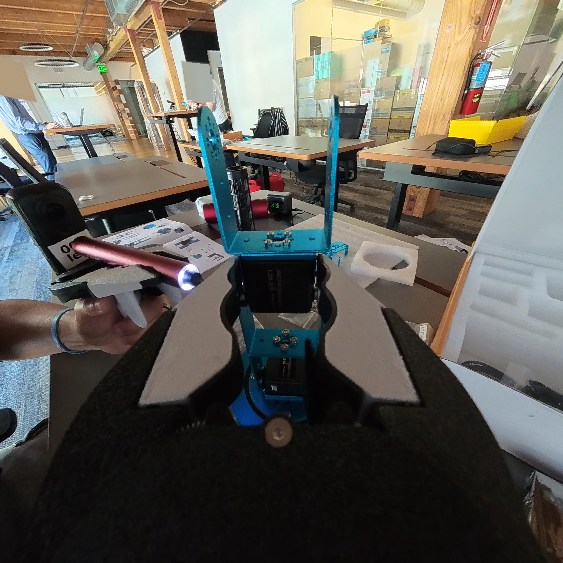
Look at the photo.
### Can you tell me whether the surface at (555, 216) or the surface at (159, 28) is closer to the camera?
The surface at (555, 216).

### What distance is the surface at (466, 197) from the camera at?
About 2833 millimeters.

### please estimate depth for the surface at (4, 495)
About 332 millimeters.

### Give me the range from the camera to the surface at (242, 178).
About 564 millimeters.

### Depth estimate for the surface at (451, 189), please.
About 1057 millimeters.

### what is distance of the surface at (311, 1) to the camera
About 3858 millimeters.

